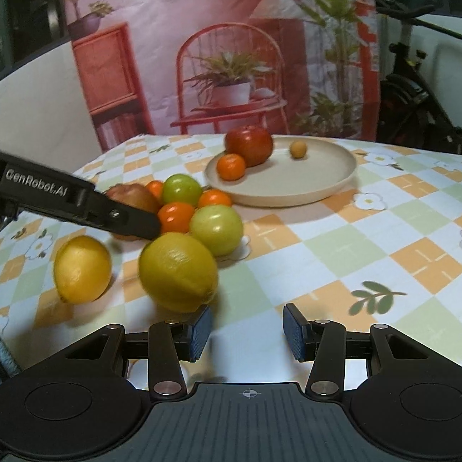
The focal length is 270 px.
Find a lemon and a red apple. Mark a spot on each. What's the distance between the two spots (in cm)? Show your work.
Lemon: pixel (176, 267), depth ≈ 16.2 cm
Red apple: pixel (251, 141), depth ≈ 33.8 cm
Offset in the image plane ≈ 16.2 cm
Depth offset = 33.8 − 16.2 = 17.6 cm
Total distance = √(offset in the image plane² + depth offset²) = √(16.2² + 17.6²) = 23.9 cm
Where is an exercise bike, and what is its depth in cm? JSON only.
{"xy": [412, 118], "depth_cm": 97.9}
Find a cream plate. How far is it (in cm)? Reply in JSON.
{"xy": [283, 181], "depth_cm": 33.0}
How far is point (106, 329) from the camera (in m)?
0.082
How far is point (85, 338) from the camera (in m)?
0.075
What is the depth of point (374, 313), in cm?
17.3
